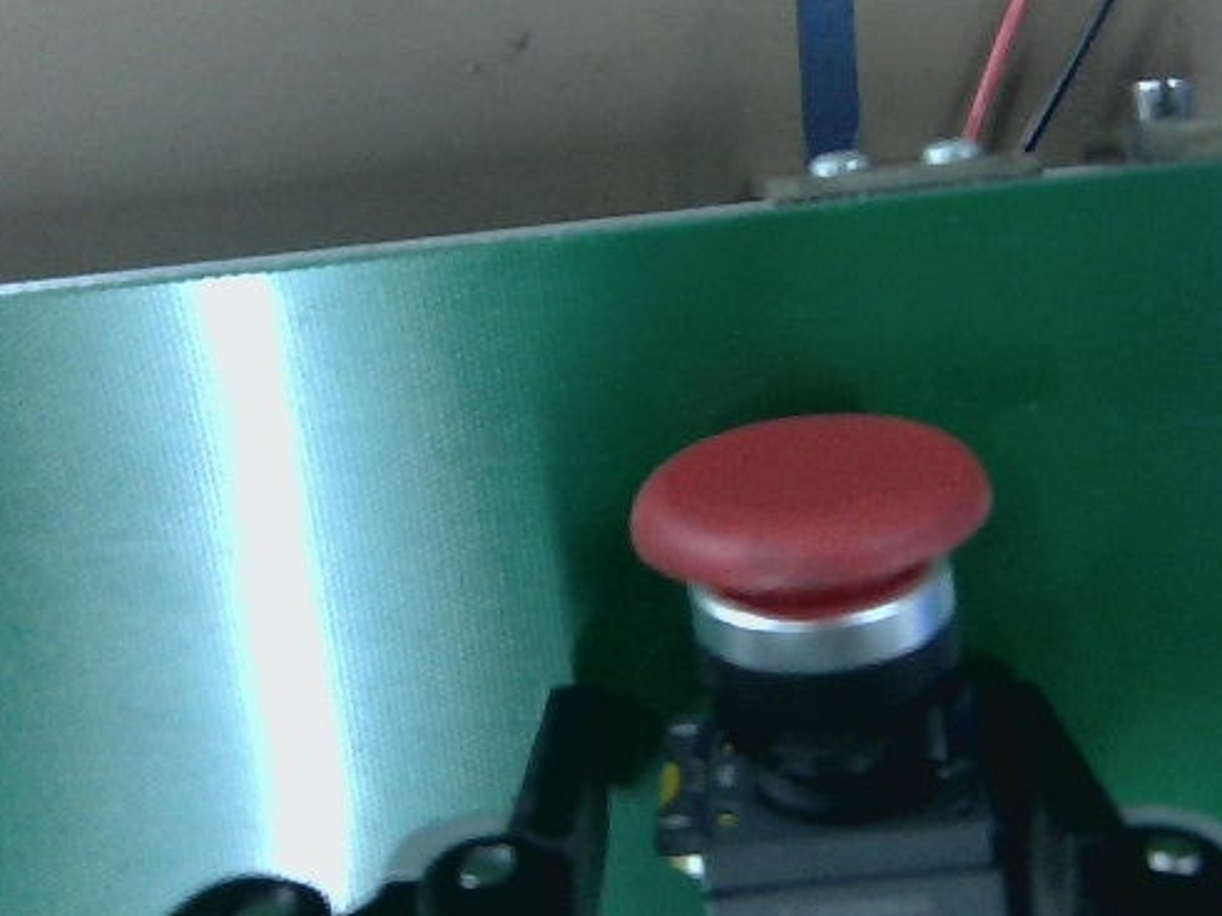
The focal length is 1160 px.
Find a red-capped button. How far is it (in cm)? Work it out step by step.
Location: (812, 516)
Edges: (633, 515), (984, 515)
Size in the image = 984 - 633 = 351 px
Physical size ~ 3.9 cm
Depth = focal length * physical size / size in the image = 1160 * 3.9 / 351 = 12.9 cm
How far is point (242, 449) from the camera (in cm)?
15.2
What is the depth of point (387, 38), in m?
0.213
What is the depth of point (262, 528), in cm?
15.4
